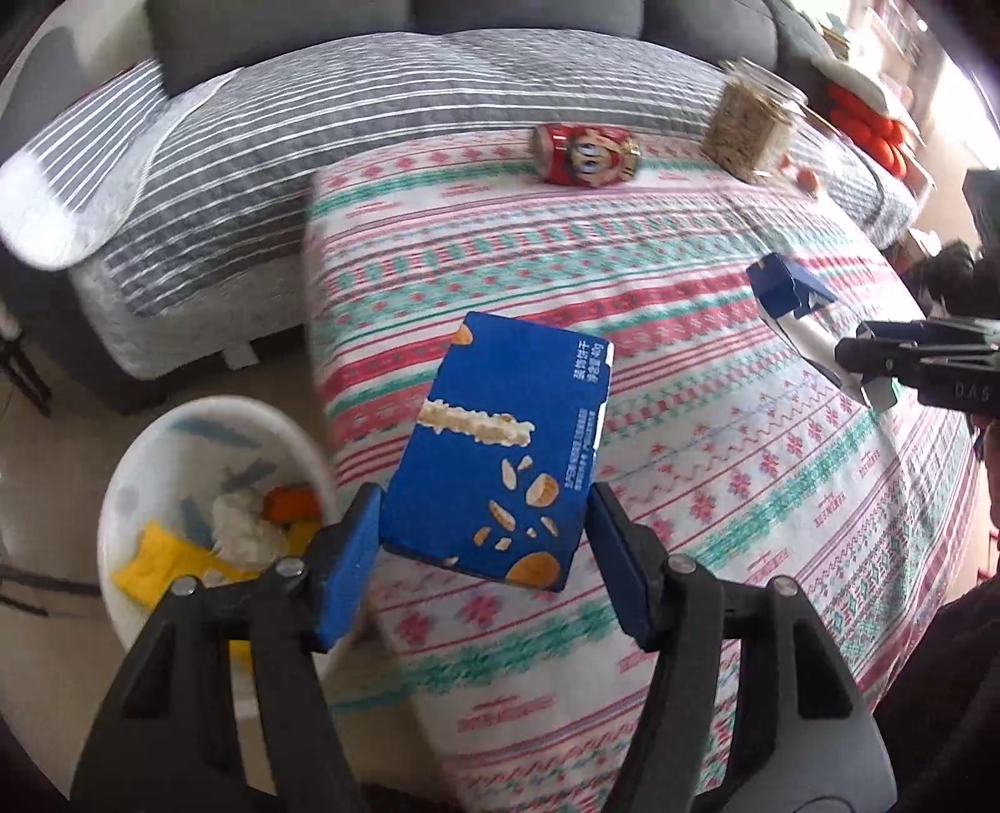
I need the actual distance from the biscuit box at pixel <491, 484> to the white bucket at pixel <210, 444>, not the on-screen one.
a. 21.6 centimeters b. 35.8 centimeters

a.

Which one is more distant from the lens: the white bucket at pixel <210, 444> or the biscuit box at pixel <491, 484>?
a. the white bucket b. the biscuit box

a.

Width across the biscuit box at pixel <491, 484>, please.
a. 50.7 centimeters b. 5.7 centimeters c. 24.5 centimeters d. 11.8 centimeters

b.

